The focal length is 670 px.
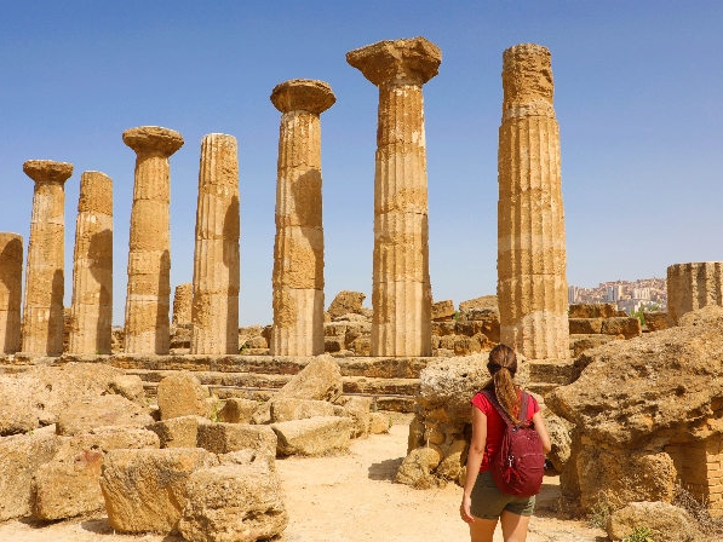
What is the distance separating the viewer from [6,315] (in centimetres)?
2310

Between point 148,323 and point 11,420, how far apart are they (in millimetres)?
10056

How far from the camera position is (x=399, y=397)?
486 inches

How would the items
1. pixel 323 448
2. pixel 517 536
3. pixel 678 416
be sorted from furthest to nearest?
pixel 323 448, pixel 678 416, pixel 517 536

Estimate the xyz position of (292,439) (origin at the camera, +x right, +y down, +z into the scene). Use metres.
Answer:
(-0.91, 2.23, 8.80)

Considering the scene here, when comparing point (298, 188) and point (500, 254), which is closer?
point (500, 254)

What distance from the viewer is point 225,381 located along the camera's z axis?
15.2 metres

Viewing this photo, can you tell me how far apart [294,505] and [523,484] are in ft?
11.0

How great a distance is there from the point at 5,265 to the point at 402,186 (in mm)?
16333

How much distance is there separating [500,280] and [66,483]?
8.70 metres

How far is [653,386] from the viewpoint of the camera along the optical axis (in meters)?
5.92

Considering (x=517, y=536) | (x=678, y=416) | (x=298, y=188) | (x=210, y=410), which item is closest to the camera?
(x=517, y=536)

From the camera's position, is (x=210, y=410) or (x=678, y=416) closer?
(x=678, y=416)

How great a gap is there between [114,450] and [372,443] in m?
4.66

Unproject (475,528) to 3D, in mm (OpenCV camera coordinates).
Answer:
(731, 1652, 4285)

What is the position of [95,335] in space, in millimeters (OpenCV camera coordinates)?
(-8292, 2016, 20705)

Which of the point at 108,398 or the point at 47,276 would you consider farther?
the point at 47,276

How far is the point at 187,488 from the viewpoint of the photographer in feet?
18.0

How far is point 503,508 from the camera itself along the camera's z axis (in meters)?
4.24

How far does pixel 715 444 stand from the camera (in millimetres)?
5908

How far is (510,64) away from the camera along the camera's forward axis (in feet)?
41.6

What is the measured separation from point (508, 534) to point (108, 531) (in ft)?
12.3

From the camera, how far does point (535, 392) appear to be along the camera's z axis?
11086mm
